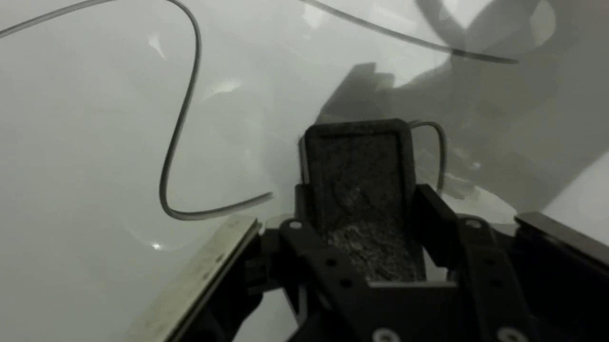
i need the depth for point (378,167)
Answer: 0.159 m
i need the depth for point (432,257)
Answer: 0.143 m
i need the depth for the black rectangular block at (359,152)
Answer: 0.160 m
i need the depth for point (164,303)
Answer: 0.086 m
